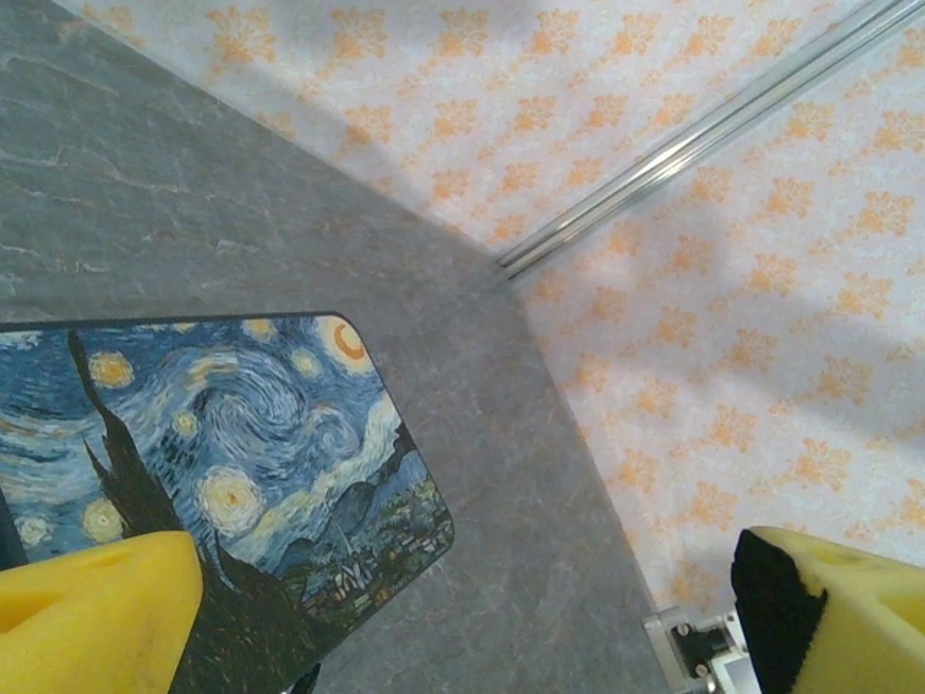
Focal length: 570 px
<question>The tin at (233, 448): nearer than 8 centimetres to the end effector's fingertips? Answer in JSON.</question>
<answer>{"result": false}</answer>
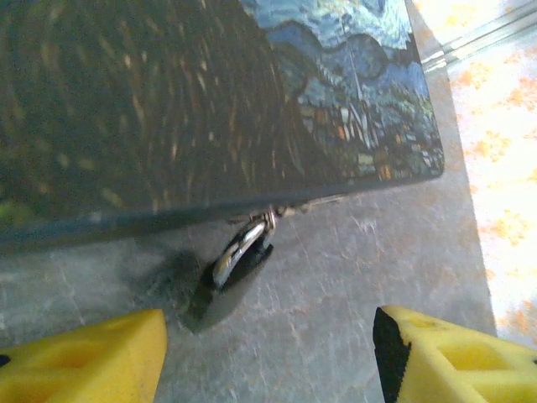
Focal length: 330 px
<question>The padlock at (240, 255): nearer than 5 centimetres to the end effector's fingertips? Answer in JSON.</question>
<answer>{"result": true}</answer>
